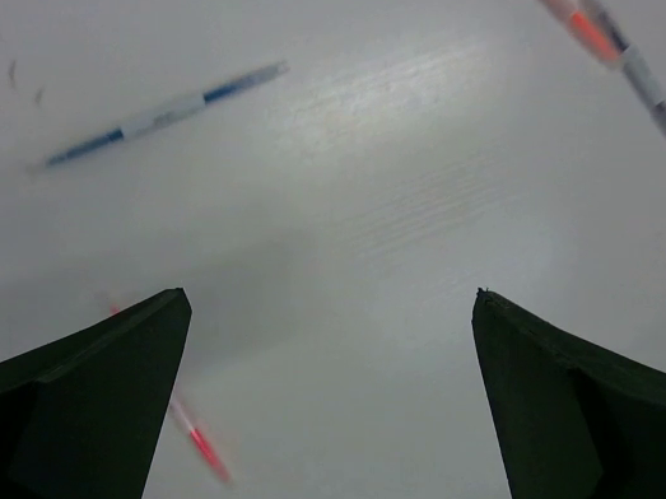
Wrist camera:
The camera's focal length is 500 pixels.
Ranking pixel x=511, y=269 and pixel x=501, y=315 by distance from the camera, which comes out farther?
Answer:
pixel x=511, y=269
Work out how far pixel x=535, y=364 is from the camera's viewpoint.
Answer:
approx. 98 mm
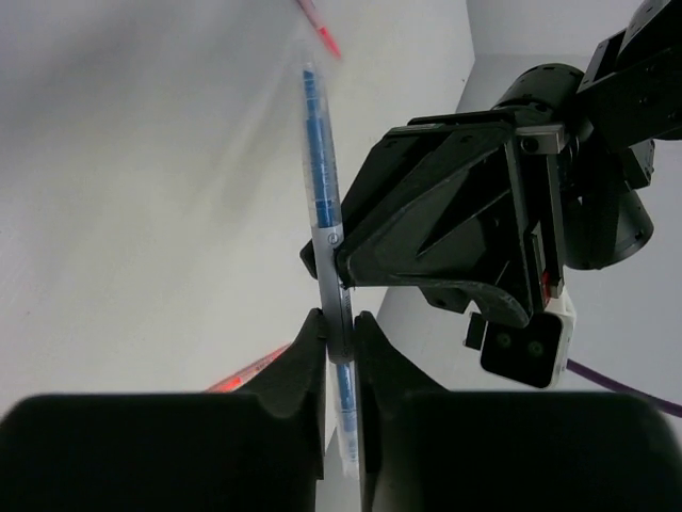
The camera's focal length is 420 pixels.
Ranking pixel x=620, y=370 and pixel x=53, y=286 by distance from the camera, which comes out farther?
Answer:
pixel x=620, y=370
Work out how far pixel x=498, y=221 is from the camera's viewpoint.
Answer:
approx. 173 mm
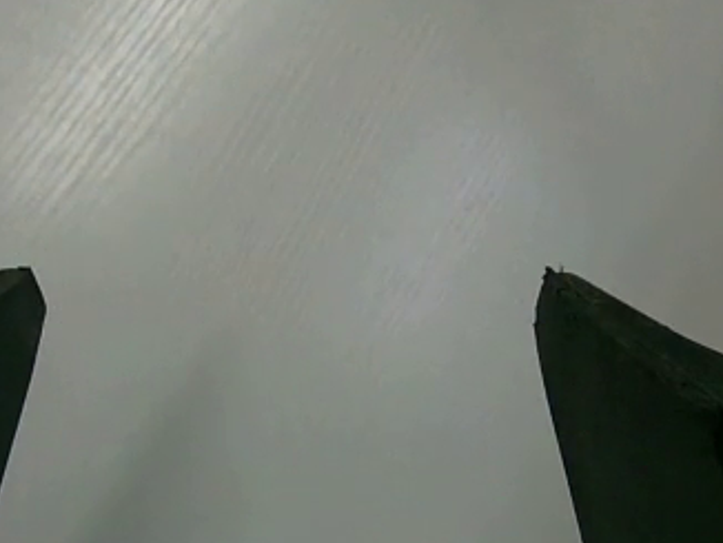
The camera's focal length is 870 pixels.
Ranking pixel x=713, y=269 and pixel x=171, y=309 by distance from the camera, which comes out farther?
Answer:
pixel x=713, y=269
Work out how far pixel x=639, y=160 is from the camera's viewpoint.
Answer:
approx. 430 mm
